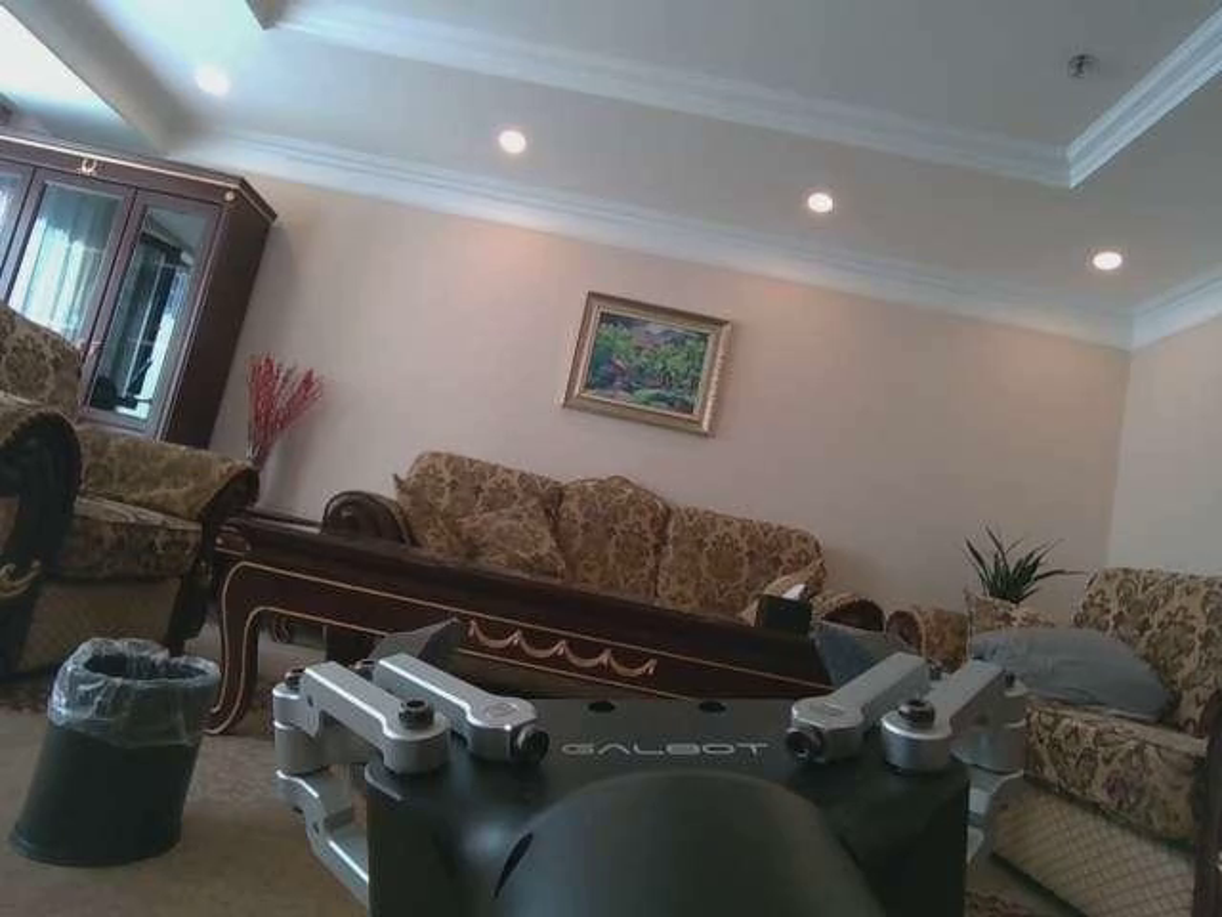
nearer the camera, the trash bin at column 111, row 746 or the counter at column 514, row 621 = The trash bin.
true length of the trash bin at column 111, row 746 = 0.36 m.
